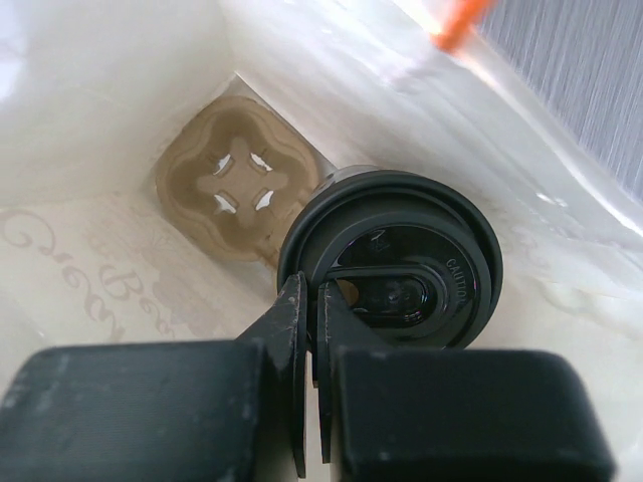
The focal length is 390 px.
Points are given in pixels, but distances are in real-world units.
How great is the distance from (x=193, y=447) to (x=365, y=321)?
0.122m

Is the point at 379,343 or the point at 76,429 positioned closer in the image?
the point at 76,429

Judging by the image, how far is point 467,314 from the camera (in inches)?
5.87

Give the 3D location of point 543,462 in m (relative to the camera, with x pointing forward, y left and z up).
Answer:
(0.029, -0.016, -0.017)

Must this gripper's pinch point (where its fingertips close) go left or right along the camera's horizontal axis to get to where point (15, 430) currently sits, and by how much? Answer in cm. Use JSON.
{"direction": "left", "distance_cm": 2.1}

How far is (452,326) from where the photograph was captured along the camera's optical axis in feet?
0.491

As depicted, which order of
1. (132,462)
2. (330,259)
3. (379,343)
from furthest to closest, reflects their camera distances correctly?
(330,259)
(379,343)
(132,462)

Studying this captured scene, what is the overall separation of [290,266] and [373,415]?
0.384 feet

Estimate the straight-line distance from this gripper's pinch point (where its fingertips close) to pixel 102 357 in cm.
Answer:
11.7

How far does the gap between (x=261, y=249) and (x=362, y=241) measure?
0.166 m

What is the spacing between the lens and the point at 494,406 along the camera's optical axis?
31mm

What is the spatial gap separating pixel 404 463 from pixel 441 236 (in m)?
0.117

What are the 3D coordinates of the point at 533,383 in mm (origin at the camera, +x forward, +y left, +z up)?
(33, -18, -12)

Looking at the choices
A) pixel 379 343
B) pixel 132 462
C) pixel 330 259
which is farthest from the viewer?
pixel 330 259

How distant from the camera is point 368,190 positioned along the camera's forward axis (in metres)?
0.141

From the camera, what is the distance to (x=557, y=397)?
0.032 meters

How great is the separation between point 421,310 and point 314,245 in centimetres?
4.8

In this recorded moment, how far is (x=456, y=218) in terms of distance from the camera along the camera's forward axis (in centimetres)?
14.2

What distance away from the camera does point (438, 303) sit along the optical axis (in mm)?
144

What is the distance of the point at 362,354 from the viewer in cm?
3.5

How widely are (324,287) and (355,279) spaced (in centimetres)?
1.7

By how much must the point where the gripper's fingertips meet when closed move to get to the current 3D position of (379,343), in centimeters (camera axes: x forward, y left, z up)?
(-6.7, -1.5, -0.4)

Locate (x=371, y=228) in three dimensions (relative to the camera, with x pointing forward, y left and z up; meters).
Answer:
(0.133, -0.016, 0.004)

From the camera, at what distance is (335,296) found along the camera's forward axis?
119mm

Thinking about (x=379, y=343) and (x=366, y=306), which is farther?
(x=366, y=306)

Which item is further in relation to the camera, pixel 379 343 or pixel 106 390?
pixel 379 343
